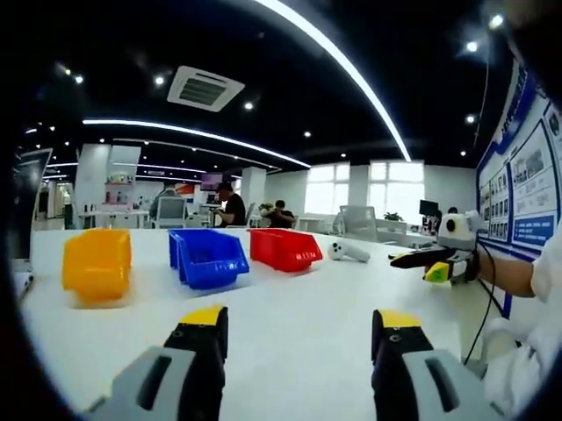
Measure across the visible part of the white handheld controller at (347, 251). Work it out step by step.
Actual size: about 12.9 cm
Edge pixels: (327, 250), (369, 253)
Size in the image = sqrt((369 - 327)^2 + (253 - 250)^2) = 42 px
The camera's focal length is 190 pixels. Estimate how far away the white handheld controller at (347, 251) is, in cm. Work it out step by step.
Depth = focal length * actual size / size in the image = 190 * 12.9 / 42 = 58.4 cm
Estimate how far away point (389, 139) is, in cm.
343.3
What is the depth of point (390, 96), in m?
2.011
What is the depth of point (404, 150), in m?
3.347
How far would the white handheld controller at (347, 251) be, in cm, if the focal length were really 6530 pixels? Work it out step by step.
Depth = focal length * actual size / size in the image = 6530 * 12.9 / 42 = 2005.6 cm
